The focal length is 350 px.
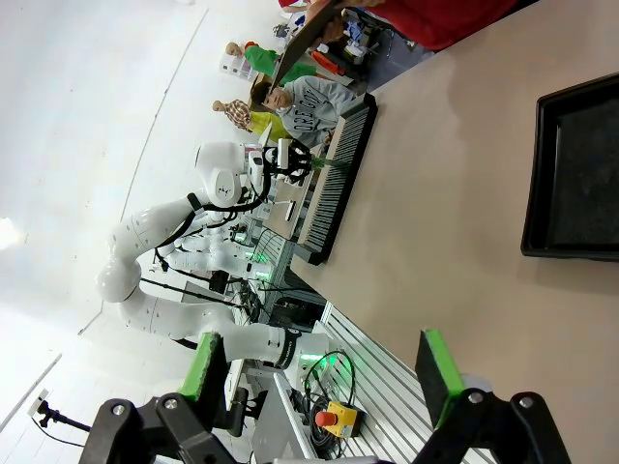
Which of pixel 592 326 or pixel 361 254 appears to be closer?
pixel 592 326

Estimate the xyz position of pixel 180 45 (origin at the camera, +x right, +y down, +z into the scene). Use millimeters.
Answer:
(-1977, -2945, 4460)

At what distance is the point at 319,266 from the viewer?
0.94 metres

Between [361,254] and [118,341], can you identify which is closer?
[361,254]

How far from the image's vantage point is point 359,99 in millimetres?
909

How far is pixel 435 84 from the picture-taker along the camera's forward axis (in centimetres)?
62.1

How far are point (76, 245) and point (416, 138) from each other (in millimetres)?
5389

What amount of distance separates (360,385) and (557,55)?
32.16 inches

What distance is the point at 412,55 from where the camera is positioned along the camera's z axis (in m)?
2.96

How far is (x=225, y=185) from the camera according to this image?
0.89m

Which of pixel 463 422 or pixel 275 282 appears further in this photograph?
pixel 275 282

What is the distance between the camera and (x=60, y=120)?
4.01m

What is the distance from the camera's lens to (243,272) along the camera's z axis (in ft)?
7.07

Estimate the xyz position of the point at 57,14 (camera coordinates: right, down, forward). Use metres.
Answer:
(-4.111, -3.670, 3.644)

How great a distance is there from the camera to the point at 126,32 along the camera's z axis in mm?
4106

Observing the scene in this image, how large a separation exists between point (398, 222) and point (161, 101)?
504.6cm

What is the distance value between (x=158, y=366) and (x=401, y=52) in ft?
15.73
